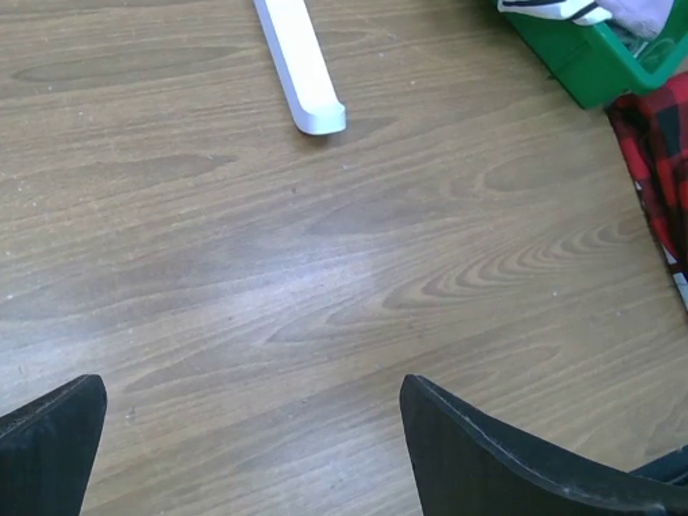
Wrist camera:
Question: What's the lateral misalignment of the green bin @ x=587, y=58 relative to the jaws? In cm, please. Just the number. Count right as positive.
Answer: 26.0

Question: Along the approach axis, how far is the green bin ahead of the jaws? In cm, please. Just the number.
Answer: 35.3

